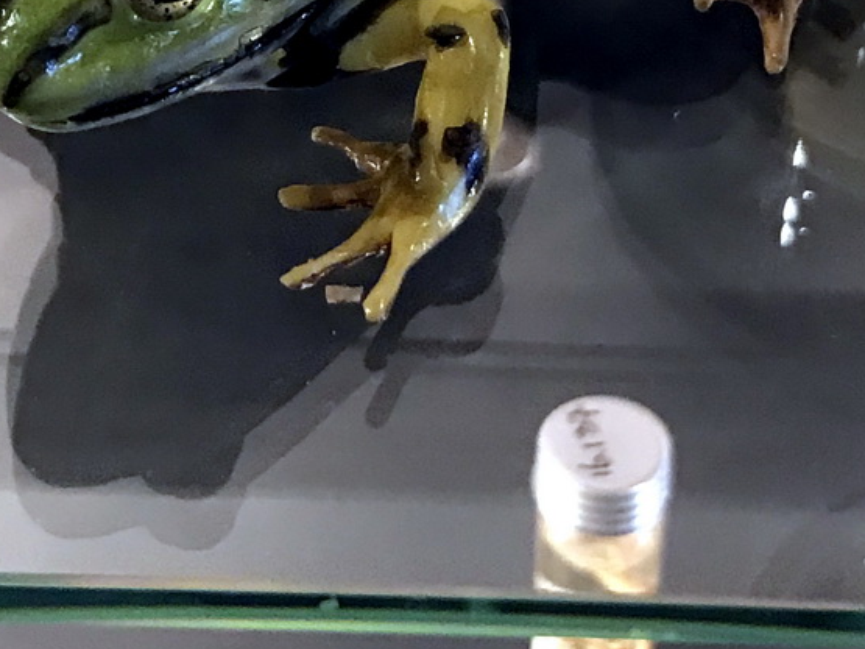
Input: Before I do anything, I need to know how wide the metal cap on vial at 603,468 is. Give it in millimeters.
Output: 16 millimeters
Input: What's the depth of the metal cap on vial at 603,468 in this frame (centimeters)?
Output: Estimated at 27.3 centimeters.
